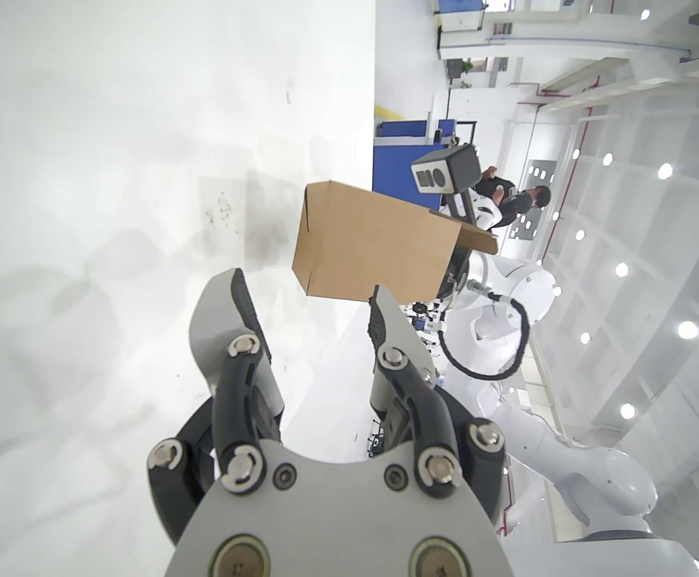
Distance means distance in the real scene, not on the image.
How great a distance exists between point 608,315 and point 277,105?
23.907 feet

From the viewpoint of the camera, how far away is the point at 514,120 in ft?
19.98

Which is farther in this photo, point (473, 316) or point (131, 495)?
point (473, 316)

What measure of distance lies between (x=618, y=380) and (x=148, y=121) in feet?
24.08

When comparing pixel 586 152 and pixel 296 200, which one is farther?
pixel 586 152

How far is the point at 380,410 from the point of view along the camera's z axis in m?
0.09

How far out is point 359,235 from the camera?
0.626ft

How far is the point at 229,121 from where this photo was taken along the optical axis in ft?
0.58

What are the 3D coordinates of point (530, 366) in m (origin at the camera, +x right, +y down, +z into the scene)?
(4.806, 1.799, 6.427)

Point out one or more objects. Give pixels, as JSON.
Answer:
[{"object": "carton", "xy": [375, 252]}]

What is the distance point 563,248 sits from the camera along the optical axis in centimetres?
636.6

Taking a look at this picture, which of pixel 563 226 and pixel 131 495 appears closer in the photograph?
pixel 131 495

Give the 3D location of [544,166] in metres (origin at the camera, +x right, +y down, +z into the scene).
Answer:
(5.220, -3.277, 6.375)

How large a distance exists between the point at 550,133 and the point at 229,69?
8740mm

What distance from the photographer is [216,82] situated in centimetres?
16.2

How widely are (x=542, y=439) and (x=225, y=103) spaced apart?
0.65m

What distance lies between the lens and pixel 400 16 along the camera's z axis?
2.96 metres

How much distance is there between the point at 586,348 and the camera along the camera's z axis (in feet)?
17.86
